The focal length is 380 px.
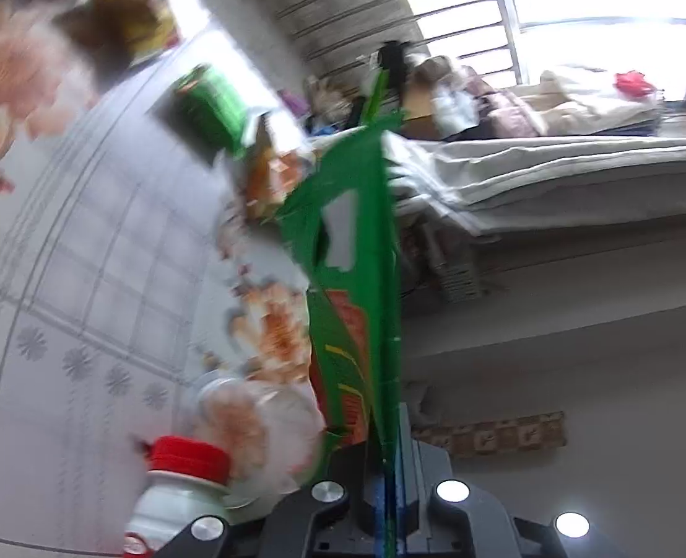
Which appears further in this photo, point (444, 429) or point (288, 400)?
point (444, 429)

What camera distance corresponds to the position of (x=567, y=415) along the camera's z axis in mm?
1503

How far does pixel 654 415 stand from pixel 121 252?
2.026 meters

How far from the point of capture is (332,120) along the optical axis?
169.4cm

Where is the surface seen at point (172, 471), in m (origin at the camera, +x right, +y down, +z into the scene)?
(-0.075, 0.079, 0.136)

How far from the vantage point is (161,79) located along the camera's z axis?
22.3 centimetres

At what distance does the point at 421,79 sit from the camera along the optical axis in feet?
4.399

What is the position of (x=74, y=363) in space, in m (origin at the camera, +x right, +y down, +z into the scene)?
(-0.124, 0.033, 0.140)

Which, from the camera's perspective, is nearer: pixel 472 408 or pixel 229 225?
pixel 229 225

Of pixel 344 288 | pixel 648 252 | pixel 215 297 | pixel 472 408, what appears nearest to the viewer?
pixel 344 288

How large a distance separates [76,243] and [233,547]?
160mm

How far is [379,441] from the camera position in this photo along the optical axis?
0.302 feet

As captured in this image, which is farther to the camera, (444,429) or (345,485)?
(444,429)

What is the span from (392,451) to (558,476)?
1.857 metres

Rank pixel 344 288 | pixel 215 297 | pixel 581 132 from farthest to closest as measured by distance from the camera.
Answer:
pixel 581 132, pixel 215 297, pixel 344 288

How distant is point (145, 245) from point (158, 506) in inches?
5.39

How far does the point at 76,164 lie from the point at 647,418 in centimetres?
205.6

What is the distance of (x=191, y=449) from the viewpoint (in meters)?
0.146

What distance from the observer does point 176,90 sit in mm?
221

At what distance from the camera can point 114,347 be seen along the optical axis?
162 millimetres

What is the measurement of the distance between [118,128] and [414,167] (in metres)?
0.846

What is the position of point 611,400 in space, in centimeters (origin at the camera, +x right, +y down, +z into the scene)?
(127.2, 54.6, 141.7)

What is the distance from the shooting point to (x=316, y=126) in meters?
1.598
